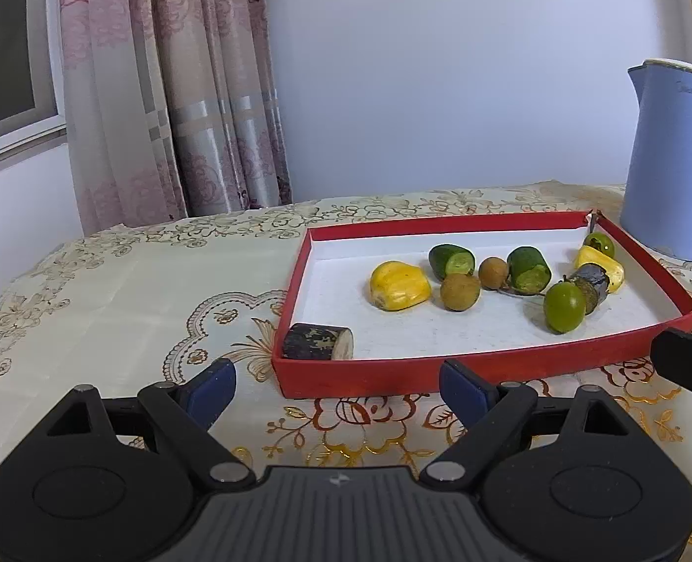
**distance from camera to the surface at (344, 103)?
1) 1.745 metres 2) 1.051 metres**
2) 1.051 metres

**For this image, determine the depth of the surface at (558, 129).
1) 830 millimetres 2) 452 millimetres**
1) 830 millimetres

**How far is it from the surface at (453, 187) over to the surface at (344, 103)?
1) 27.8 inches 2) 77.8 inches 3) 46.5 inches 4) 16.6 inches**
4) 16.6 inches

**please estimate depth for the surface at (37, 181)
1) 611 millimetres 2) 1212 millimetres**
1) 611 millimetres

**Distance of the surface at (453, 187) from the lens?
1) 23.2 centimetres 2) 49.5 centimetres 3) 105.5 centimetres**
3) 105.5 centimetres

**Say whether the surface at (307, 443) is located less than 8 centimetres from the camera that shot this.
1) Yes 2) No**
2) No

